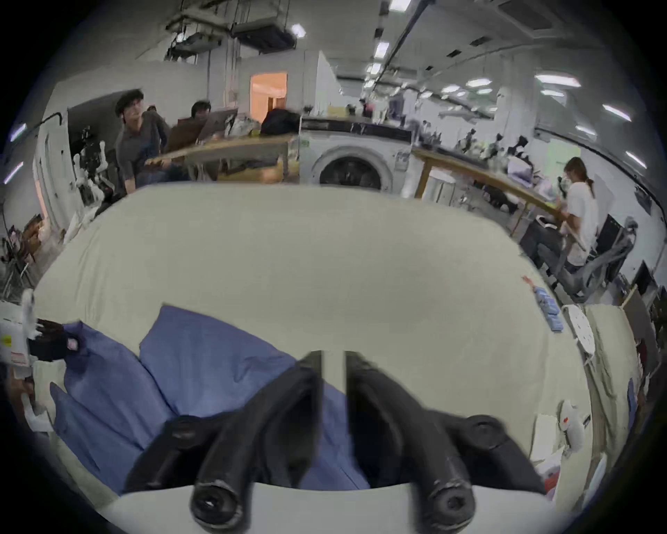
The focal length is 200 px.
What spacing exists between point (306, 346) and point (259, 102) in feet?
23.022

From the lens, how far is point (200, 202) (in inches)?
23.38

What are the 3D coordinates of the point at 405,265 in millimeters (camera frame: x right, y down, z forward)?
(150, -5, 393)

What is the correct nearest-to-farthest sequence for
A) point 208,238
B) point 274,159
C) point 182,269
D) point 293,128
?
point 182,269 < point 208,238 < point 293,128 < point 274,159

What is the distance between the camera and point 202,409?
0.498 ft

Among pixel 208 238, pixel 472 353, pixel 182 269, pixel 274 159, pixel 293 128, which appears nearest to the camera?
pixel 472 353

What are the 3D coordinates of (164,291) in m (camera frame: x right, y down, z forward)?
(-0.318, 0.046, 0.282)

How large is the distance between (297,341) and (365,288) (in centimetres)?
14.9

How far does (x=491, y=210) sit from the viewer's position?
8.403 feet

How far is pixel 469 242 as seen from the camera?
0.508m

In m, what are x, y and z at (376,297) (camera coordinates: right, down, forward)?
(0.072, 0.050, 0.321)

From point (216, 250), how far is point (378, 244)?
0.366 meters

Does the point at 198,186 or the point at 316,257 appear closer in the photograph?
the point at 316,257

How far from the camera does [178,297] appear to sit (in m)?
0.278

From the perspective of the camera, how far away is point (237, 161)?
1.398 meters

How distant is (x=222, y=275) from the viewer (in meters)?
0.329

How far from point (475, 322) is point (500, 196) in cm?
382.0

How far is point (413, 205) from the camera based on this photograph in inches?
26.59

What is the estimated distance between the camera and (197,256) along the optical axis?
14.40 inches

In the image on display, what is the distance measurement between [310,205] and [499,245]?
0.663 metres

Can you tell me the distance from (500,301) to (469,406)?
0.855 feet

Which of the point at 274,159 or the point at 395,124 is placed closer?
the point at 395,124

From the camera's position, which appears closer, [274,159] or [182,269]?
[182,269]
